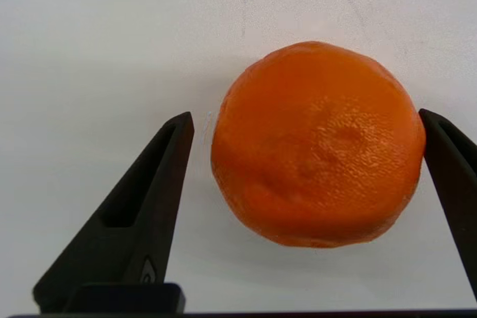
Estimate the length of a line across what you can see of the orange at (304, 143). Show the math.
Physical size ≈ 6.2 cm
Endpoints: (217, 121), (419, 173)
Apparent size = √((419 − 217)² + (173 − 121)²) = 209 px
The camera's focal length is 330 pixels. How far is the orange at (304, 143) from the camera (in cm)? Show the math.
Depth = focal length × physical size ÷ apparent size = 330 × 6.2 ÷ 209 = 9.8 cm
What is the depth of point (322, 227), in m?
0.095
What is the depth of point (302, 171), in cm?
9.1
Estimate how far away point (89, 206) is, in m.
0.176
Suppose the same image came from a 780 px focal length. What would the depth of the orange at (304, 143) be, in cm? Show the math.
Depth = focal length × physical size ÷ apparent size = 780 × 6.2 ÷ 209 = 23.1 cm
